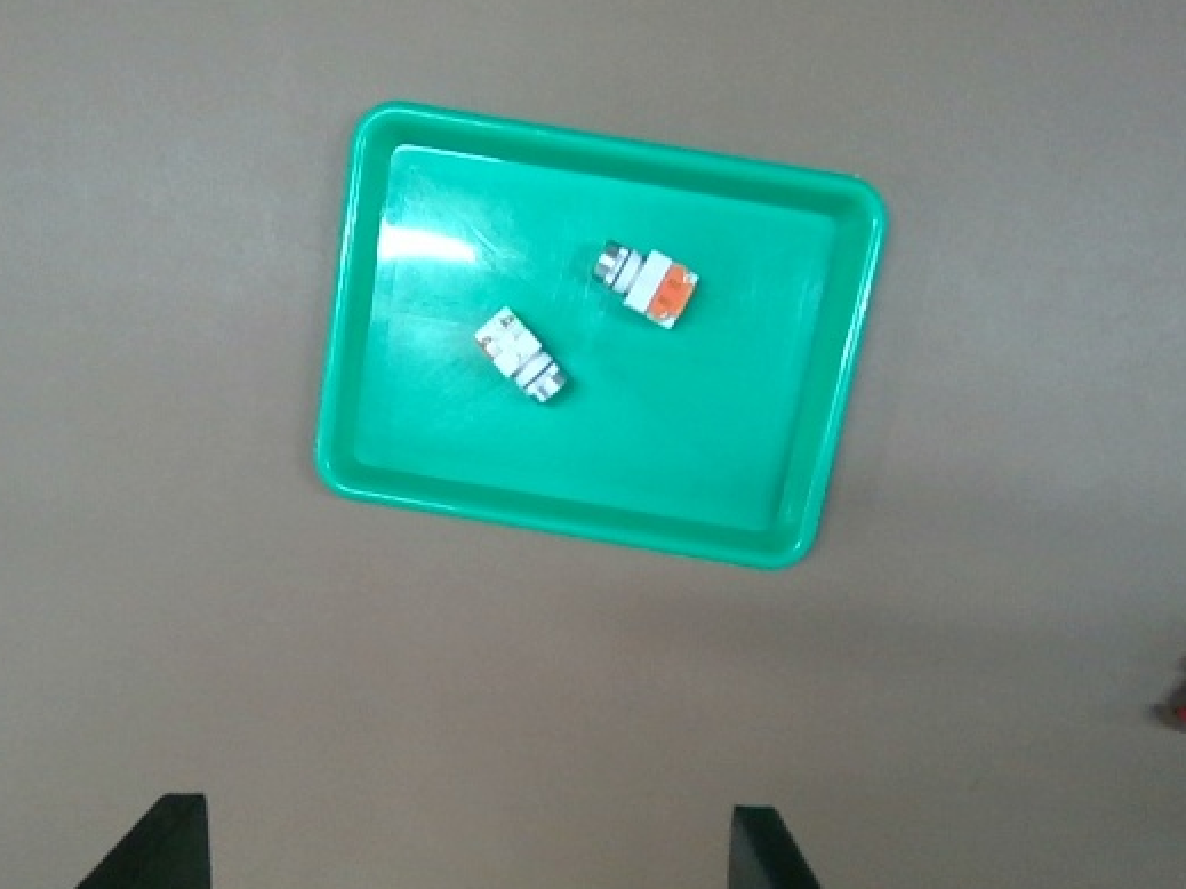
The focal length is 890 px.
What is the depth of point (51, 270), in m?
0.594
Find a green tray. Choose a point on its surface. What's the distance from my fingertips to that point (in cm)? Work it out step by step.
Where the fingertips would meet: pixel (470, 856), depth: about 16.4 cm
Green tray: pixel (426, 398), depth: about 60.5 cm
Ahead = object depth - fingertip depth = 60.5 - 16.4 = 44.1 cm
Right of the fingertips: about -5.8 cm
Down from the fingertips: about -14.6 cm
Straight-line distance = sqrt(ahead^2 + right^2 + down^2) = sqrt(44.1^2 + (-5.8)^2 + (-14.6)^2) = 46.8 cm
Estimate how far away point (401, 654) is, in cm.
64.2
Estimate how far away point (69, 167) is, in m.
0.580
